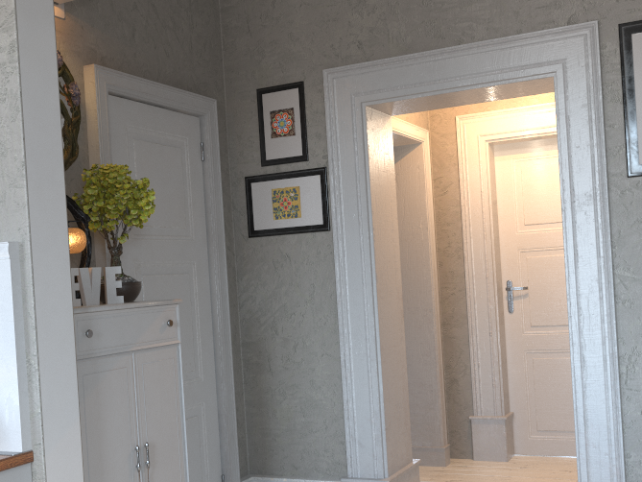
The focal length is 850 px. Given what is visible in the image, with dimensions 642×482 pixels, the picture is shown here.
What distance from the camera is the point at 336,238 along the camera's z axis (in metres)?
4.35

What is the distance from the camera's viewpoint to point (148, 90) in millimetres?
3963

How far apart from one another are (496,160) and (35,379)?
410 centimetres

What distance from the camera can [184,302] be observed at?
13.6 feet

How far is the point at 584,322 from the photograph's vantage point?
3823mm

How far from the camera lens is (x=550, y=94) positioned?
224 inches

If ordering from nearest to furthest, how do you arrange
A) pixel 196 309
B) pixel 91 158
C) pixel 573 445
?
1. pixel 91 158
2. pixel 196 309
3. pixel 573 445

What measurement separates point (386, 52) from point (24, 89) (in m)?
2.06

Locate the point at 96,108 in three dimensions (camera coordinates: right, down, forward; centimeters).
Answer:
(-95, -56, 362)

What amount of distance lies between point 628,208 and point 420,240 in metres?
2.16

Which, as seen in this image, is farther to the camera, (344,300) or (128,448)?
(344,300)

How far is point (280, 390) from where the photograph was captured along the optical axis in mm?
4515

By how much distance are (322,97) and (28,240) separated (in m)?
2.12

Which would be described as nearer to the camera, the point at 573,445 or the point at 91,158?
the point at 91,158

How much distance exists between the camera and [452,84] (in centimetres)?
411

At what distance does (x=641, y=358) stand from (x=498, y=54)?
1.53 metres

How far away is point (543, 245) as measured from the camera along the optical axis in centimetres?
587

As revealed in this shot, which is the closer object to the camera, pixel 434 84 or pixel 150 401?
pixel 150 401

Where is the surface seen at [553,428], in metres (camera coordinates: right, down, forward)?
(1.60, 1.30, 5.82)

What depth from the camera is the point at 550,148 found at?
5863 mm

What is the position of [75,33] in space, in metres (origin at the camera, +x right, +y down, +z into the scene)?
(-1.04, -0.87, 3.63)

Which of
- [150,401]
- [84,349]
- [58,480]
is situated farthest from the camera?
[150,401]

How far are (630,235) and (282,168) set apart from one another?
1.78 metres
